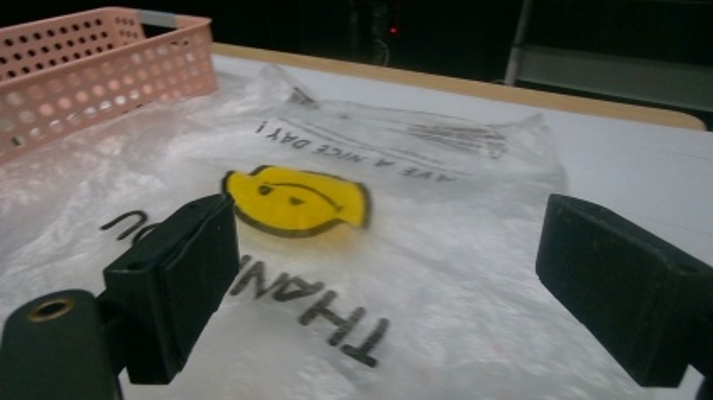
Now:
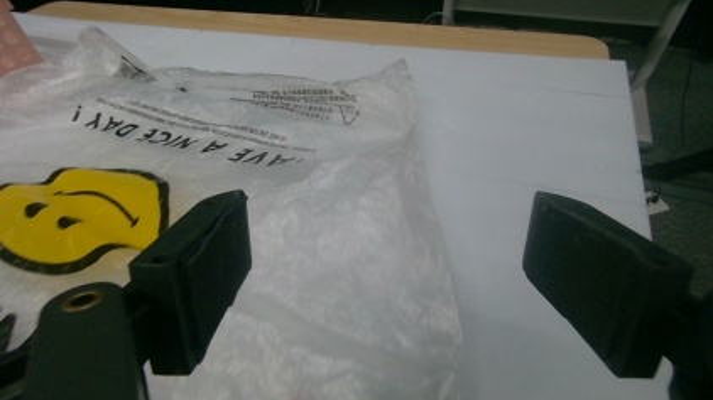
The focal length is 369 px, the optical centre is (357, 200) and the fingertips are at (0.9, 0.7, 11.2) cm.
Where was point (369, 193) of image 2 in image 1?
[520, 211]
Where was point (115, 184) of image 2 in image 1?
[316, 181]
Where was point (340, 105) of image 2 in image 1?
[491, 143]
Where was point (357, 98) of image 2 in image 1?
[507, 139]
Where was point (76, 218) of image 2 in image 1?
[301, 199]
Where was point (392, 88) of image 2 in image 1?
[535, 135]
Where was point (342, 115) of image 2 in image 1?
[489, 151]
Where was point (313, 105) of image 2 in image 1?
[464, 141]
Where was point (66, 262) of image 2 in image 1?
[298, 229]
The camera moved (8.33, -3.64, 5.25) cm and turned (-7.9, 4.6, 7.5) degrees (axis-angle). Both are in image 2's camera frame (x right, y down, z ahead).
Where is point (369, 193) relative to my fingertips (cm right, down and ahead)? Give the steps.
Match in image 1: (520, 211)
Lens distortion: small
With the camera's turn undone = (520, 211) rotated by (7.9, -4.6, -7.5) degrees = (484, 141)
Disparity in x = 484 - 369 = 115 px
Pixels from centre = 484 - 357 = 127 px
Depth = (focal length * move right - pixels from centre * move ahead) / disparity = (369 * 8.33 - 127 * 5.25) / 115 = (3073.77 - 666.75) / 115 = 2407.02 / 115 = 20.9 cm
Right of the camera = (x - centre x) * depth / focal length = (369 - 357) * 20.9 / 369 = 0.7 cm
Down from the camera = (y - centre y) * depth / focal length = (193 - 200) * 20.9 / 369 = -0.4 cm
From the fingertips = (right, down, depth) - fingertips = (0.7, -0.4, 20.9) - (0.9, 0.7, 11.2) = (-0.2, -1.1, 9.7) cm
Would the fingertips close on that exact spot? no
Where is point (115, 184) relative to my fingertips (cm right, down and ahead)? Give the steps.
Match in image 1: (316, 181)
Lens distortion: small
With the camera's turn undone = (316, 181) rotated by (7.9, -4.6, -7.5) degrees = (279, 137)
Disparity in x = 279 - 115 = 164 px
Pixels from centre = 279 - 357 = -78 px
Depth = (focal length * move right - pixels from centre * move ahead) / disparity = (369 * 8.33 - (-78) * 5.25) / 164 = (3073.77 - (-409.5)) / 164 = 3483.27 / 164 = 21.2 cm
Right of the camera = (x - centre x) * depth / focal length = (115 - 357) * 21.2 / 369 = -13.9 cm
Down from the camera = (y - centre y) * depth / focal length = (184 - 200) * 21.2 / 369 = -0.9 cm
From the fingertips = (right, down, depth) - fingertips = (-13.9, -0.9, 21.2) - (0.9, 0.7, 11.2) = (-14.8, -1.6, 10.0) cm
Would the fingertips close on that exact spot? no
